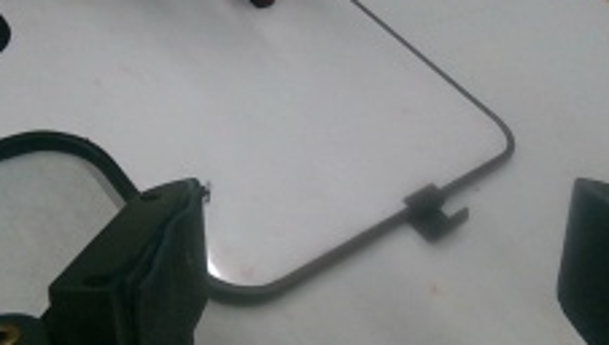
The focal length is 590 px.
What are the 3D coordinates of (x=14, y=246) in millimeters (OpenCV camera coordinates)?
(-76, 20, 158)

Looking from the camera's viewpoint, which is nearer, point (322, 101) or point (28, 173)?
point (28, 173)

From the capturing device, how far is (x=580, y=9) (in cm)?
38.5

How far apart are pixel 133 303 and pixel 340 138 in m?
0.152

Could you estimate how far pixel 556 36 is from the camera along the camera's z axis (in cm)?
34.4

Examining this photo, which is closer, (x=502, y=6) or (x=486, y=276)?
(x=486, y=276)

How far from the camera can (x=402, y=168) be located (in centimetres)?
21.6

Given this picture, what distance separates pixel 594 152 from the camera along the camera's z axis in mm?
267

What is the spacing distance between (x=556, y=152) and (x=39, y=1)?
0.729ft

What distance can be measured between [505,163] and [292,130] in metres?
0.093

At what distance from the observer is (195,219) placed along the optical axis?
0.327 ft

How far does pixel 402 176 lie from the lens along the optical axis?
0.697 feet

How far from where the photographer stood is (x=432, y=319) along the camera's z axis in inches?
6.92

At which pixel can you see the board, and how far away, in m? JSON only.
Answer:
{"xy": [173, 52], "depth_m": 0.228}

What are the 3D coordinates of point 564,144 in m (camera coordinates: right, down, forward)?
(0.121, -0.013, 0.265)

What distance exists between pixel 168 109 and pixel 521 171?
144 millimetres

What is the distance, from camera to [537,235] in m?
0.216

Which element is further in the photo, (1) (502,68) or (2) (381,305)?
(1) (502,68)
